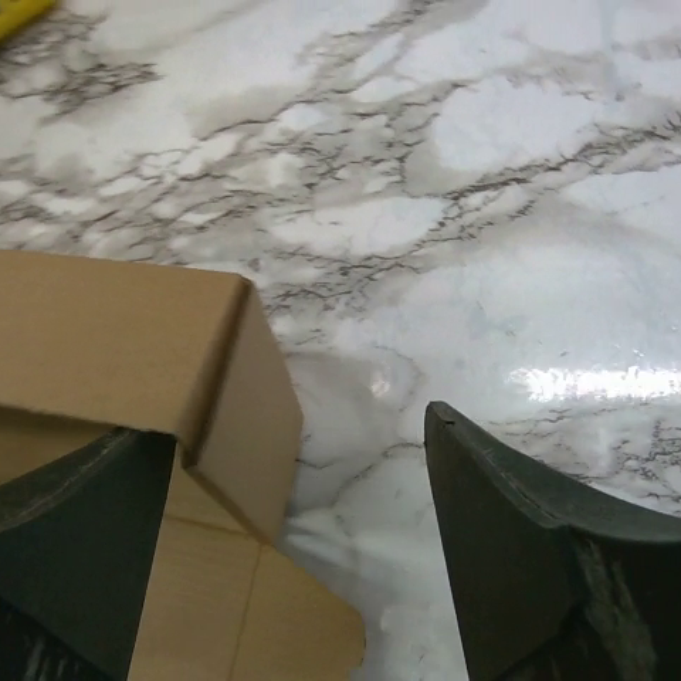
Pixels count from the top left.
**Question:** Give me the fingertip distance to the cardboard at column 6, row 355.
**Answer:** approx. 7.4 centimetres

